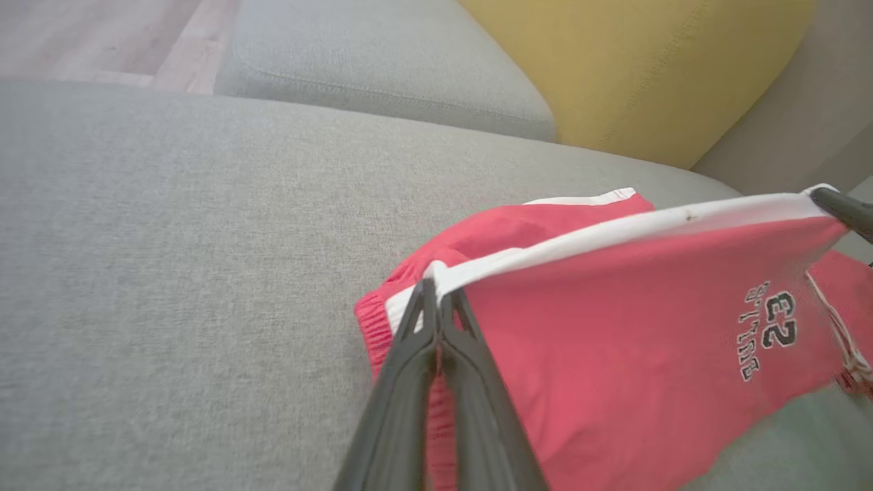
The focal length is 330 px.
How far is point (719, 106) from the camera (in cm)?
57.1
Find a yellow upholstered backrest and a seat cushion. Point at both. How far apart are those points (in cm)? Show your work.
Yellow upholstered backrest: at (650, 70), depth ≈ 51.8 cm
Seat cushion: at (398, 58), depth ≈ 50.6 cm
Offset in the image plane ≈ 40.0 cm
Depth offset = 51.8 − 50.6 = 1.2 cm
Straight-line distance = √(offset in the image plane² + depth offset²) = √(40.0² + 1.2²) = 40.0 cm
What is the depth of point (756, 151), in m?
0.625
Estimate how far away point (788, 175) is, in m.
0.584
